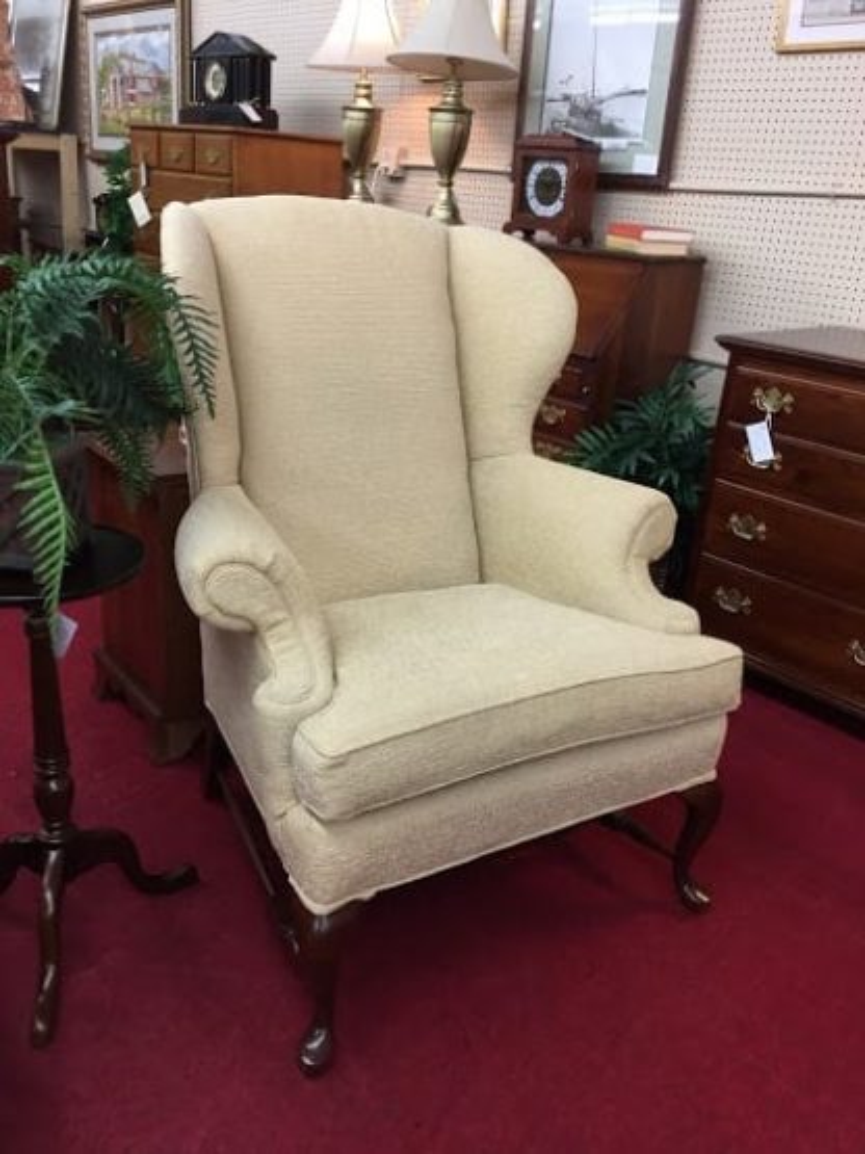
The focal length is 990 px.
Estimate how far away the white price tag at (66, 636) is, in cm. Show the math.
Endpoints: (59, 611), (59, 660)
Physical size: about 6.5 cm
Size in pixels = 660 - 611 = 49 px
Depth = focal length * physical size / size in pixels = 990 * 6.5 / 49 = 131.3 cm
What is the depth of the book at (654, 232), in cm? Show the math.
Endpoints: (606, 228), (692, 238)
Physical size: about 24.2 cm
Size in pixels = sqrt((692 - 606)^2 + (238 - 228)^2) = 87 px
Depth = focal length * physical size / size in pixels = 990 * 24.2 / 87 = 275.4 cm
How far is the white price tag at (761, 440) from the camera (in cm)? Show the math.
Endpoints: (755, 422), (763, 467)
Physical size: about 10.9 cm
Size in pixels = sqrt((763 - 755)^2 + (467 - 422)^2) = 46 px
Depth = focal length * physical size / size in pixels = 990 * 10.9 / 46 = 234.6 cm
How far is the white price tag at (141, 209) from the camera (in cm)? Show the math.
Endpoints: (133, 192), (146, 227)
Physical size: about 13.9 cm
Size in pixels = sqrt((146 - 133)^2 + (227 - 192)^2) = 37 px
Depth = focal length * physical size / size in pixels = 990 * 13.9 / 37 = 371.9 cm
